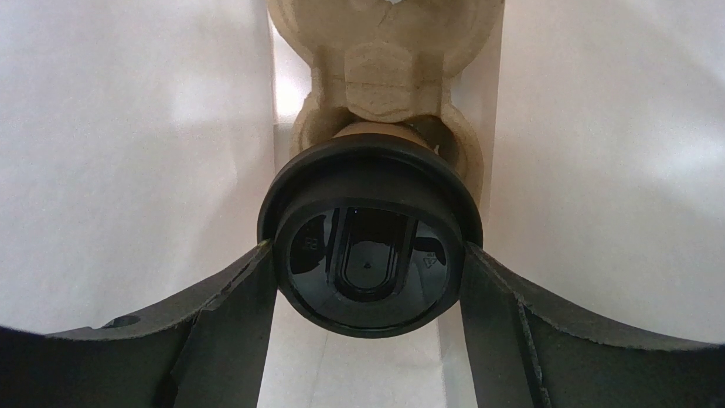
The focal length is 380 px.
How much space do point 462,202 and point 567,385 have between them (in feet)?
0.249

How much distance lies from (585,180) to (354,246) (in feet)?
0.496

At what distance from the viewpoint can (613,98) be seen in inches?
7.26

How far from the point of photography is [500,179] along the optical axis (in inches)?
8.87

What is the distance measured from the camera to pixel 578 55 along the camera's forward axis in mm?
180

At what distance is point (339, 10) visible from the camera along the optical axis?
16.6cm

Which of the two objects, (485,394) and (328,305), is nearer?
(485,394)

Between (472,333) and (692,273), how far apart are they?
18.2 centimetres

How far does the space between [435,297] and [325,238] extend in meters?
0.045

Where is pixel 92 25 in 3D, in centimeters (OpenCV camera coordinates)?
(-16.2, -10.7, 23.0)

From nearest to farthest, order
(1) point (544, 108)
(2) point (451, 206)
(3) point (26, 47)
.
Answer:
(2) point (451, 206), (1) point (544, 108), (3) point (26, 47)

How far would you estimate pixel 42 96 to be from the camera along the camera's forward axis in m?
0.239

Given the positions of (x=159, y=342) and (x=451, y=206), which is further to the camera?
(x=451, y=206)

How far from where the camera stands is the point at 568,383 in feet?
0.214

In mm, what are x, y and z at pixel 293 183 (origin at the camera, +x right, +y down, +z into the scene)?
(-25, -7, 138)

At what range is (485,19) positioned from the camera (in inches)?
6.35

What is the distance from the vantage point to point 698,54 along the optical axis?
0.542ft

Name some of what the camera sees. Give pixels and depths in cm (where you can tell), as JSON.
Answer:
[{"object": "takeout coffee", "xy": [371, 245], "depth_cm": 13.5}, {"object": "pulp carrier", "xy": [388, 70], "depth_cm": 16.7}, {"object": "white paper bag", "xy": [124, 166]}]
